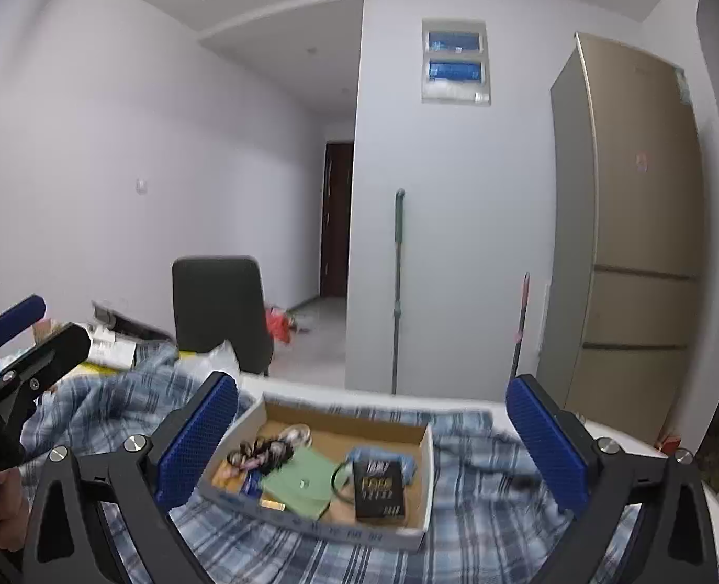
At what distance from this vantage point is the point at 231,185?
2.42 meters

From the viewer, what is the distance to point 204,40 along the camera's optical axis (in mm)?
1599

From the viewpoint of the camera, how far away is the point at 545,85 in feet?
3.63

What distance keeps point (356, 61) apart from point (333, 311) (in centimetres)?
279.0

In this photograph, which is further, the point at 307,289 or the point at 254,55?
the point at 307,289

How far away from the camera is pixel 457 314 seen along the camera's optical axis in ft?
4.68

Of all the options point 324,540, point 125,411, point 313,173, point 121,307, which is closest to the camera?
point 324,540

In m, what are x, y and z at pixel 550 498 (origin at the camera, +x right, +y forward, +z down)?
(0.195, 0.238, 0.217)

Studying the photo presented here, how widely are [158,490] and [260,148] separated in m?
3.16

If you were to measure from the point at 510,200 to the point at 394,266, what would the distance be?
61.6 cm

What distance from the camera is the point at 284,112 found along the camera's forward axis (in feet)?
9.85

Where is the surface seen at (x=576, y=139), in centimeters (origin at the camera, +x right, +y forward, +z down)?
(78.0, 86.5, -54.4)

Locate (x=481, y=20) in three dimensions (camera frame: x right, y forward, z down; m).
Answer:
(0.614, 1.111, -1.385)

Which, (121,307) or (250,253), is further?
(250,253)

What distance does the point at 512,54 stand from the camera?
111.6 centimetres

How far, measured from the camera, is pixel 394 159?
139.3 cm

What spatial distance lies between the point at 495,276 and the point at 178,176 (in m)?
2.04

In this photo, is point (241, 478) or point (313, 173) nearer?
point (241, 478)

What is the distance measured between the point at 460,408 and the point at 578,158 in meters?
0.98

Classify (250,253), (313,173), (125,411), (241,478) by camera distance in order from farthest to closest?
1. (313,173)
2. (250,253)
3. (125,411)
4. (241,478)

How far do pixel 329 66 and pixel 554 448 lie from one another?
10.055 ft

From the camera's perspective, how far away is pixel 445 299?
1429mm

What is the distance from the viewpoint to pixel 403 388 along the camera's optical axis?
1552mm
